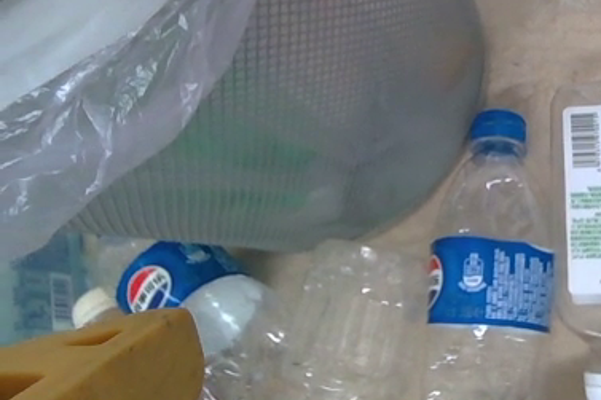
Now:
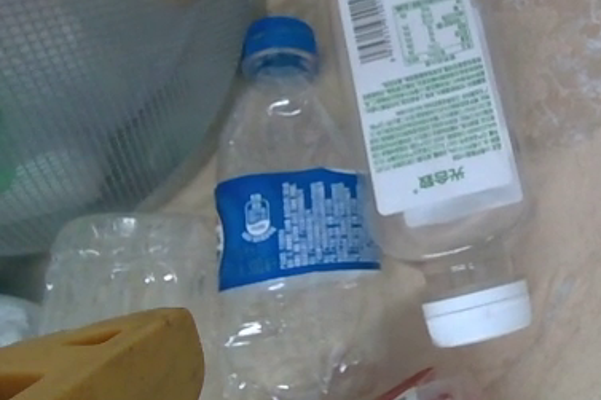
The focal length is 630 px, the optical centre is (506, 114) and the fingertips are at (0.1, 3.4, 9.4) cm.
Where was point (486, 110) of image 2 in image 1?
out of view
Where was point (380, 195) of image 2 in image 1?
[572, 277]
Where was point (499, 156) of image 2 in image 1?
out of view
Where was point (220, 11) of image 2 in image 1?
[459, 95]
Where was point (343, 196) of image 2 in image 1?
[537, 269]
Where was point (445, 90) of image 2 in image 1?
out of view
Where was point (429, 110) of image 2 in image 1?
out of view
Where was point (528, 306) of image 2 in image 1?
out of view
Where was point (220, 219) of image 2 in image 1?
[441, 265]
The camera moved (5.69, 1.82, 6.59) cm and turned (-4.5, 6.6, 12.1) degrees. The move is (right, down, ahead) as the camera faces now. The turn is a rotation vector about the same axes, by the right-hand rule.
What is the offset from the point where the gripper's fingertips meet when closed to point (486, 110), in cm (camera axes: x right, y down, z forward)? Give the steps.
In image 1: out of view, so can't triangulate
Depth by eye ~ 23.9 cm
Right of the camera = (x - centre x) * depth / focal length = (486 - 506) * 23.9 / 630 = -0.8 cm
Down from the camera = (y - centre y) * depth / focal length = (110 - 114) * 23.9 / 630 = -0.2 cm
Offset = (right, down, depth) - fingertips = (-0.8, -0.2, 23.9) - (0.1, 3.4, 9.4) = (-0.9, -3.6, 14.5) cm
Between the fingers? no
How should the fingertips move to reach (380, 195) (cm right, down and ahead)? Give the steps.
In image 1: (572, 277)
Lens distortion: small
Corrected for the turn = (572, 277) rotated by (4.5, -6.6, -12.1) degrees = (526, 215)
Parallax in x = 526 - 380 = 146 px
Pixels from centre = 526 - 506 = 20 px
Depth = (focal length * move right - pixels from centre * move ahead) / parallax = (630 * 5.69 - 20 * 6.59) / 146 = (3584.7 - 131.8) / 146 = 3452.9 / 146 = 23.7 cm
Right of the camera = (x - centre x) * depth / focal length = (380 - 506) * 23.7 / 630 = -4.7 cm
Down from the camera = (y - centre y) * depth / focal length = (195 - 114) * 23.7 / 630 = 3.0 cm
Offset = (right, down, depth) - fingertips = (-4.7, 3.0, 23.7) - (0.1, 3.4, 9.4) = (-4.8, -0.4, 14.3) cm
Between the fingers? no
